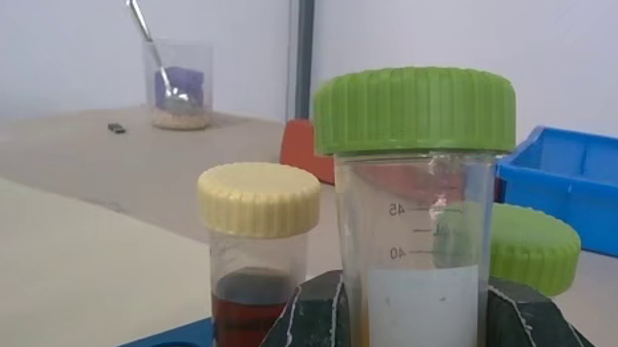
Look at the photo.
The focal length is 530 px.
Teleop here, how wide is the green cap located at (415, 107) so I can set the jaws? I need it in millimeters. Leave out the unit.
11

